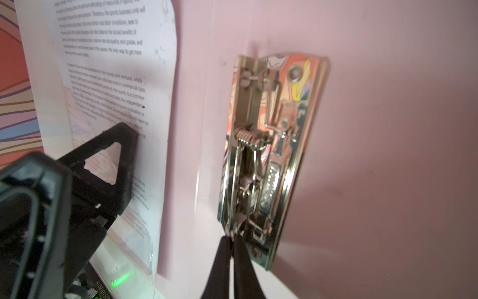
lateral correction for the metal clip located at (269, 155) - right
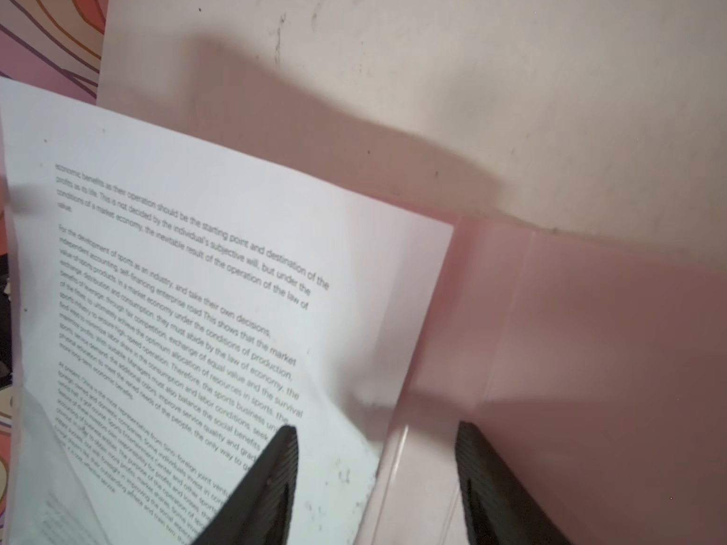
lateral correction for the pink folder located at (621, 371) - right
